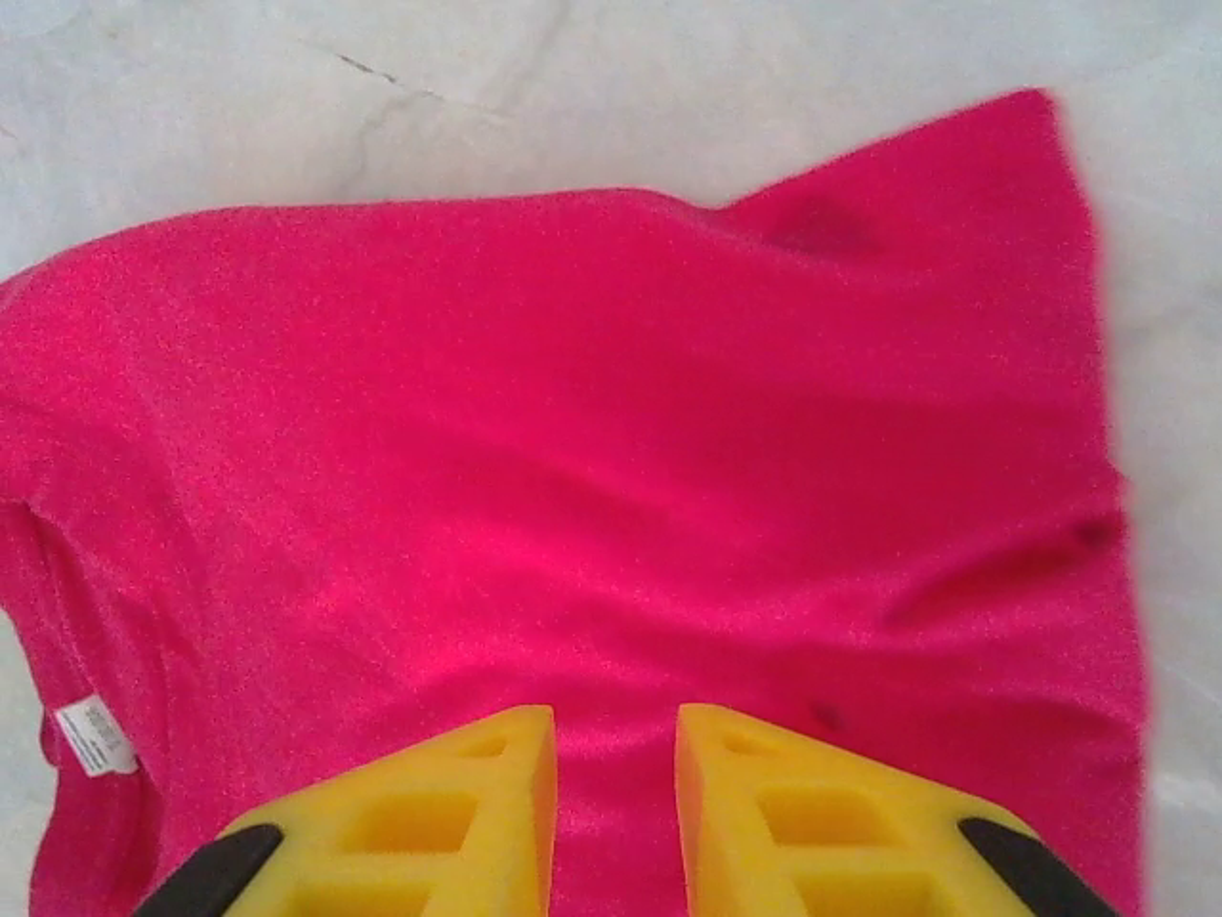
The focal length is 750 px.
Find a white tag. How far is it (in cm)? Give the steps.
Location: (96, 736)
Edge pixels: (76, 701), (115, 772)
Apparent size = sqrt((115 - 76)^2 + (772 - 701)^2) = 81 px
Real size ≈ 2.6 cm
Depth = focal length * real size / apparent size = 750 * 2.6 / 81 = 24.1 cm
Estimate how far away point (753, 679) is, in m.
0.14
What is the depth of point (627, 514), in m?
0.14
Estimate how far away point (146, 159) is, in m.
0.21
